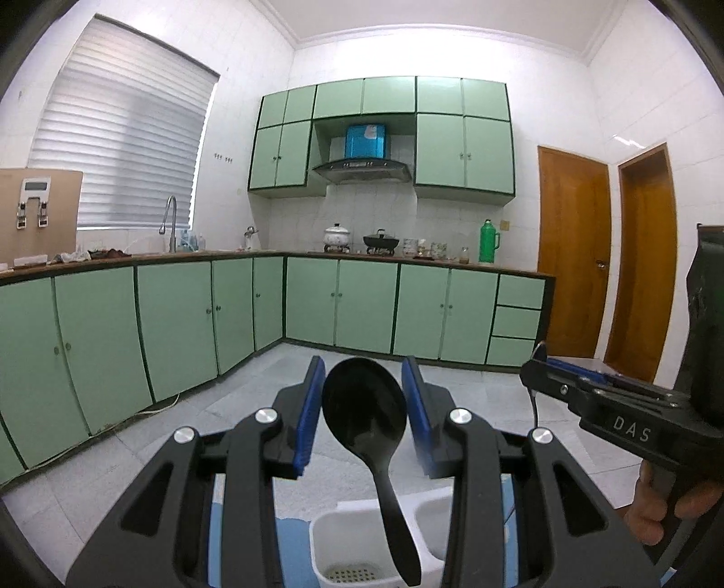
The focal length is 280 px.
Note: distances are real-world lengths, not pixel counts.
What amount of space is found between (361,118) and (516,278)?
1832 millimetres

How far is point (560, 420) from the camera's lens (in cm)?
119.9

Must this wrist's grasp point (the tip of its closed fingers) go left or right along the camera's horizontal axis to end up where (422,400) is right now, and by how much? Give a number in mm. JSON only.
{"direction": "right", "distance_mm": 20}

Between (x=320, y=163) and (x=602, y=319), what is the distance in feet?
10.71

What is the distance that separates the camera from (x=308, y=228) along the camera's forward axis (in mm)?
2754

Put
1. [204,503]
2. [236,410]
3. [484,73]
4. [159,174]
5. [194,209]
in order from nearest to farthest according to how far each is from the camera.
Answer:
[204,503] → [236,410] → [159,174] → [194,209] → [484,73]

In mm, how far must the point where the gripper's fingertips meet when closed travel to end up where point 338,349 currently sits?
2181

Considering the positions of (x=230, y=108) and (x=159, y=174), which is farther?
(x=230, y=108)

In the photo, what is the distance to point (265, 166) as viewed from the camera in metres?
2.31

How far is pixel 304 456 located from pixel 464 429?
47 mm

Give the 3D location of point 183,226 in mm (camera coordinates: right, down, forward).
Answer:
(-1355, -525, 1732)

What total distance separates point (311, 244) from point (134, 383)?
7.004 feet

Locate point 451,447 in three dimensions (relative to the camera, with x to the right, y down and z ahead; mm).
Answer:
(25, 43, 68)

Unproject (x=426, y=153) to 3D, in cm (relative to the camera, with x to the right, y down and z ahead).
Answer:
(48.2, -110.9, 192.1)

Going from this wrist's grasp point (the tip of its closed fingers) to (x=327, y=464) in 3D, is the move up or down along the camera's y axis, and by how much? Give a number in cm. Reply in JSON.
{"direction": "down", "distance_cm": 64.3}

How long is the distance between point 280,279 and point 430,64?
2727 mm

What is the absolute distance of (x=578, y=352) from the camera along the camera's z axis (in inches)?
86.62

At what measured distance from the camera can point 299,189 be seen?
237.4cm

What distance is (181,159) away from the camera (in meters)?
1.55

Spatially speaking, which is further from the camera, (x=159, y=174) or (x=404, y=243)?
(x=404, y=243)

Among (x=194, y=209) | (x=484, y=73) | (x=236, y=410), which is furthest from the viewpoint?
(x=484, y=73)

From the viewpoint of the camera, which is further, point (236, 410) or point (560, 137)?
point (560, 137)

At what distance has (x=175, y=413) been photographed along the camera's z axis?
3.573 feet

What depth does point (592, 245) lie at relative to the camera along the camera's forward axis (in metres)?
2.02

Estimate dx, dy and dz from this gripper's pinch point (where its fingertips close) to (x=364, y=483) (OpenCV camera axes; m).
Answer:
(0.001, 0.669, 0.747)

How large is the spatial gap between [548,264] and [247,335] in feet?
8.67

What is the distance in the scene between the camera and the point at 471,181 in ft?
6.12
